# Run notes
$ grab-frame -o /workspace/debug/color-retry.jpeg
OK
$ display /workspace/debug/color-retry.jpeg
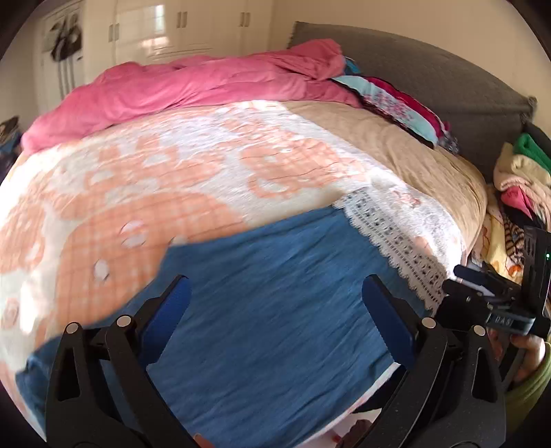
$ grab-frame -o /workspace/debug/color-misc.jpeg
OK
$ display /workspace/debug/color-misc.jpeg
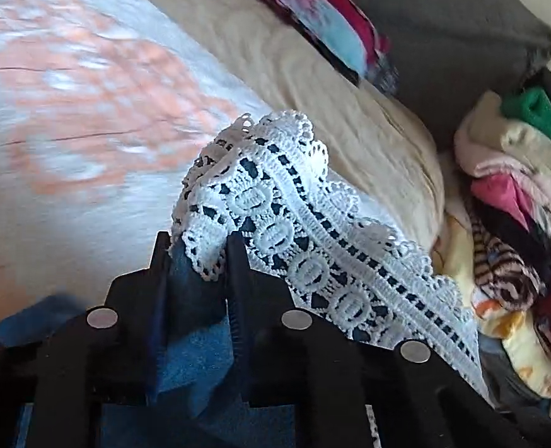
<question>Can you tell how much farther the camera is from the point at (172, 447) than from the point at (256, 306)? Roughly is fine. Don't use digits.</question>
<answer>Three inches.</answer>
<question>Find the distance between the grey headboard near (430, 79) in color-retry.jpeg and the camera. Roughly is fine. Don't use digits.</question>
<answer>Thirty-two inches.</answer>
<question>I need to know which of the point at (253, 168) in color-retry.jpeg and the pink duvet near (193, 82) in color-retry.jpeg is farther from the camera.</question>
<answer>The pink duvet near (193, 82) in color-retry.jpeg.</answer>
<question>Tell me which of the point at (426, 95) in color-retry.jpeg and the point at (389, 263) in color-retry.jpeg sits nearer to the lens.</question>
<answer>The point at (389, 263) in color-retry.jpeg.</answer>
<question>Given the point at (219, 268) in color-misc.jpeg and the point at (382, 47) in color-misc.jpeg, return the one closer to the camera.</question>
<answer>The point at (219, 268) in color-misc.jpeg.</answer>
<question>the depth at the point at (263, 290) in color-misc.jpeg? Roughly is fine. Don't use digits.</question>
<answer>Three inches.</answer>
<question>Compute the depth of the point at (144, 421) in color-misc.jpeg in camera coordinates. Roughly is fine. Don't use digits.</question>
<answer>Six inches.</answer>
